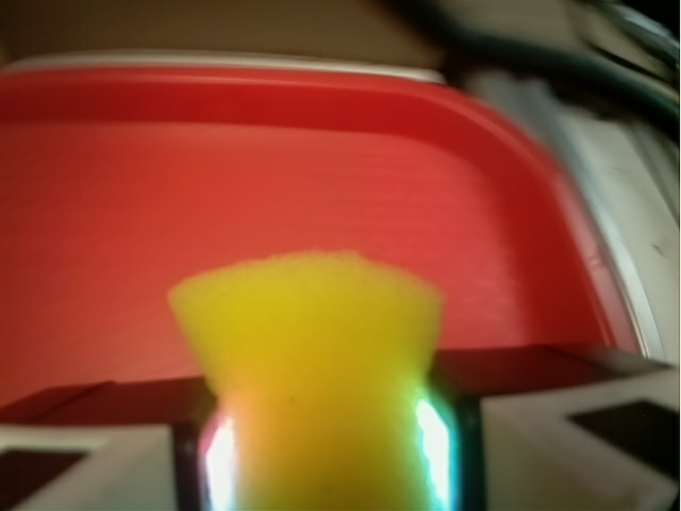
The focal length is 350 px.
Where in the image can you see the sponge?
(308, 361)

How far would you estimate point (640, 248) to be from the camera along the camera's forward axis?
14.6cm

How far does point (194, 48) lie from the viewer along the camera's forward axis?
15.7 cm

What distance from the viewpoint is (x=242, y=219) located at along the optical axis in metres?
0.134

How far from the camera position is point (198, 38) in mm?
154

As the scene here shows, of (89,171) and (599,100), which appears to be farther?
(599,100)

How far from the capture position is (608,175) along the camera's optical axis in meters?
0.165

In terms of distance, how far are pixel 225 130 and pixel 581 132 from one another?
7.24 inches

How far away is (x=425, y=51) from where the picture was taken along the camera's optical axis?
0.539ft

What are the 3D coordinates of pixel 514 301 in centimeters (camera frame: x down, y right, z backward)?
(1.5, 7.0, -12.6)

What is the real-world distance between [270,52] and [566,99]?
0.162m

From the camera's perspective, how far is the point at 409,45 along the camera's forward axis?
0.532ft

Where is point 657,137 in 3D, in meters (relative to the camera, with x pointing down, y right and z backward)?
(-0.070, 0.191, -0.179)

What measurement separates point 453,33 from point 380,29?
0.036 meters

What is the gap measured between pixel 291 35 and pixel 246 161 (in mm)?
65

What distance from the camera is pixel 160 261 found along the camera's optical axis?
0.127 meters

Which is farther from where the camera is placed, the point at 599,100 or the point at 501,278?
the point at 599,100
